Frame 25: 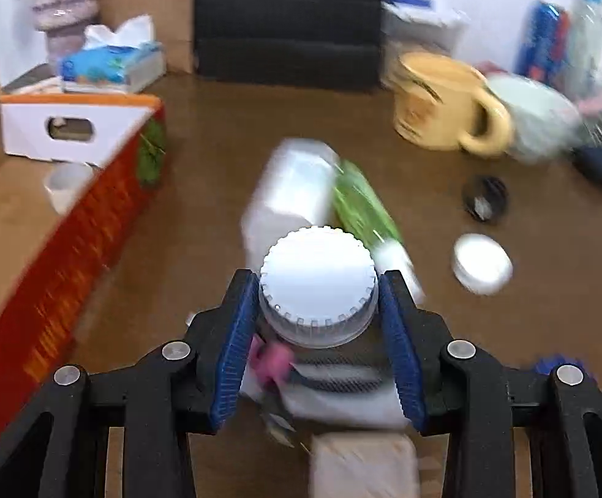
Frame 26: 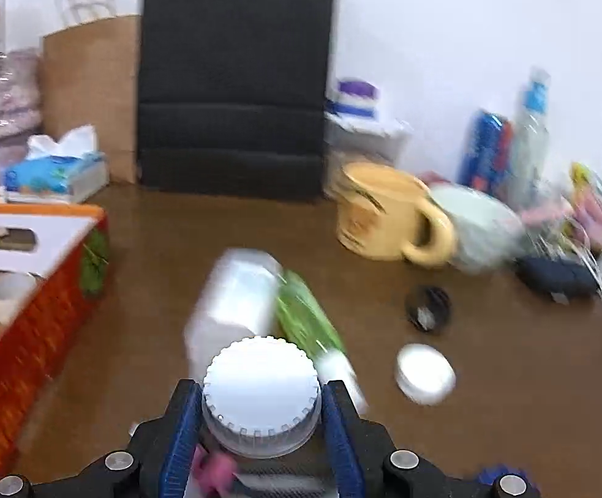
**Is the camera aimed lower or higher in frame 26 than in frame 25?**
higher

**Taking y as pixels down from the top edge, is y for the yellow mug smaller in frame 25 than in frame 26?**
yes

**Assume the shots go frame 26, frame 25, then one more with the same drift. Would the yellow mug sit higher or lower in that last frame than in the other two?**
higher

